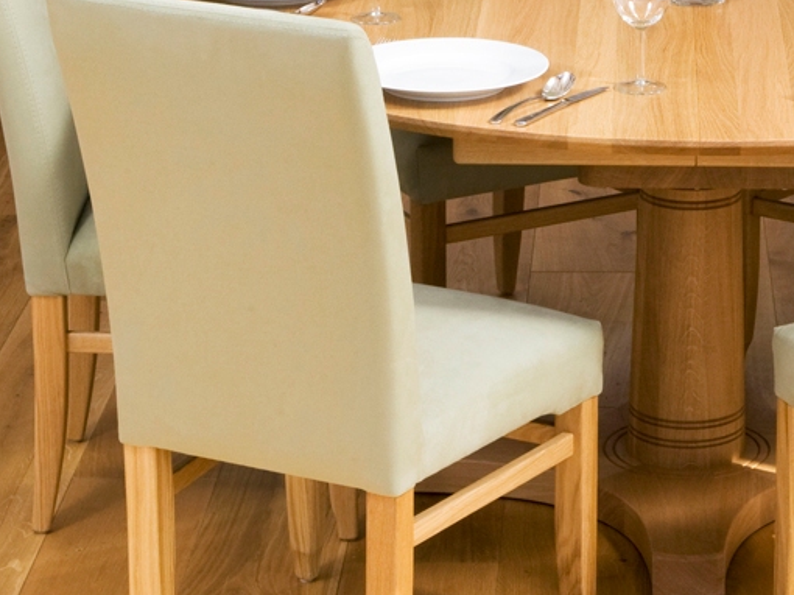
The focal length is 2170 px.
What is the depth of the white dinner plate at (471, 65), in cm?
254.3
